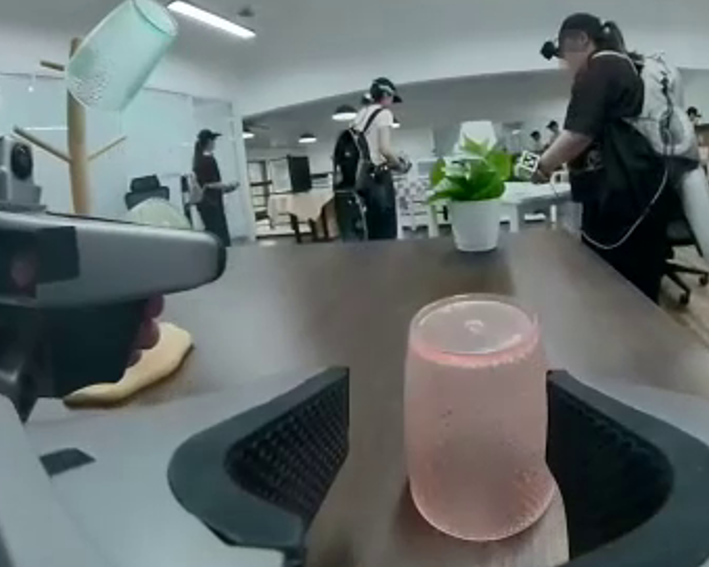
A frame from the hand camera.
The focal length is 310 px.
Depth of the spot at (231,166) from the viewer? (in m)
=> 4.93 meters.
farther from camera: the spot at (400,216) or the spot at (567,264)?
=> The spot at (400,216).
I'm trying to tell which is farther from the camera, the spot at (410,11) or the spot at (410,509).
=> The spot at (410,11).
